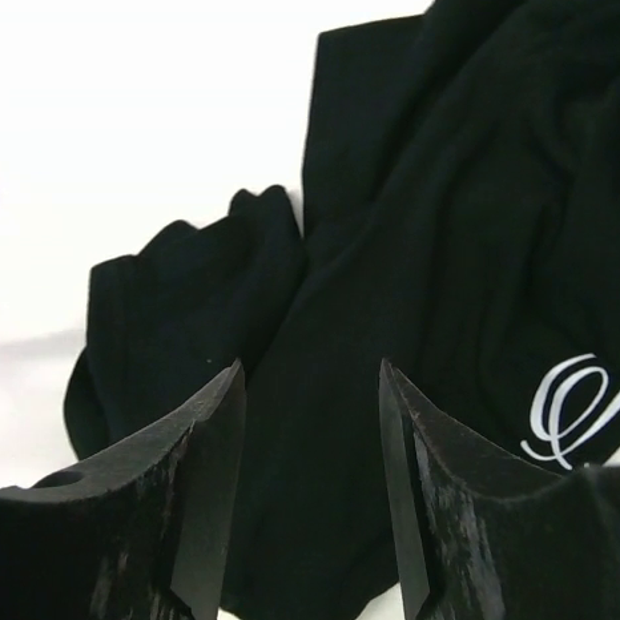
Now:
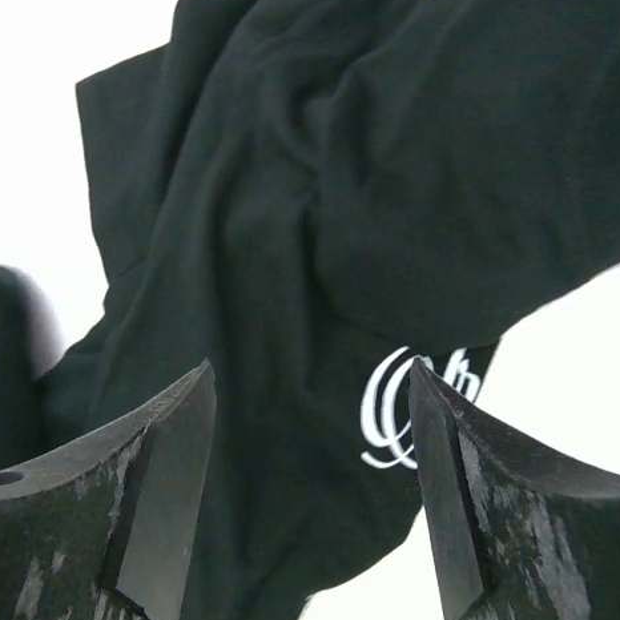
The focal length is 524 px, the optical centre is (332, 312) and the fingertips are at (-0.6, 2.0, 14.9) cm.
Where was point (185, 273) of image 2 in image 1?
[404, 236]
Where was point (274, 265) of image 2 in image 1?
[494, 250]
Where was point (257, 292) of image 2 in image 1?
[468, 270]
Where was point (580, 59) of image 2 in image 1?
out of view
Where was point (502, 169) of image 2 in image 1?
out of view
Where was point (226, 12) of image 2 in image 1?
out of view
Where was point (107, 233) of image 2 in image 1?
[316, 178]
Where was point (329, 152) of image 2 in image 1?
[589, 157]
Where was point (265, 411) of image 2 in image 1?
[442, 380]
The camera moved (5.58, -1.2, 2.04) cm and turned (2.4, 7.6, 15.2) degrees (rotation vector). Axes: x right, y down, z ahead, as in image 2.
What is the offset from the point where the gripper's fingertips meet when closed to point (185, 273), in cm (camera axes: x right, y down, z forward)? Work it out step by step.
Match in image 1: (404, 236)
Lens distortion: small
With the camera's turn undone = (404, 236) rotated by (-2.4, -7.6, -15.2) degrees = (315, 252)
Shift in x = 315 - 185 = 130 px
Pixels from centre = 315 - 332 = -17 px
Depth = (focal length × move right - pixels from centre × move ahead) / shift = (524 × 5.58 - (-17) × 2.04) / 130 = (2923.92 - (-34.68)) / 130 = 2958.6 / 130 = 22.8 cm
Right of the camera = (x - centre x) × depth / focal length = (185 - 332) × 22.8 / 524 = -6.4 cm
Down from the camera = (y - centre y) × depth / focal length = (273 - 312) × 22.8 / 524 = -1.7 cm
From the fingertips = (right, down, depth) - fingertips = (-6.4, -1.7, 22.8) - (-0.6, 2.0, 14.9) = (-5.8, -3.7, 7.9) cm
Would the fingertips close on that exact spot? no
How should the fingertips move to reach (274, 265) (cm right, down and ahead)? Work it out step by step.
Match in image 1: (494, 250)
Lens distortion: small
With the camera's turn undone = (494, 250) rotated by (-2.4, -7.6, -15.2) degrees = (402, 244)
Shift in x = 402 - 274 = 128 px
Pixels from centre = 402 - 332 = 70 px
Depth = (focal length × move right - pixels from centre × move ahead) / shift = (524 × 5.58 - 70 × 2.04) / 128 = (2923.92 - 142.8) / 128 = 2781.12 / 128 = 21.7 cm
Right of the camera = (x - centre x) × depth / focal length = (274 - 332) × 21.7 / 524 = -2.4 cm
Down from the camera = (y - centre y) × depth / focal length = (265 - 312) × 21.7 / 524 = -1.9 cm
From the fingertips = (right, down, depth) - fingertips = (-2.4, -1.9, 21.7) - (-0.6, 2.0, 14.9) = (-1.8, -3.9, 6.8) cm
Would the fingertips close on that exact spot? no
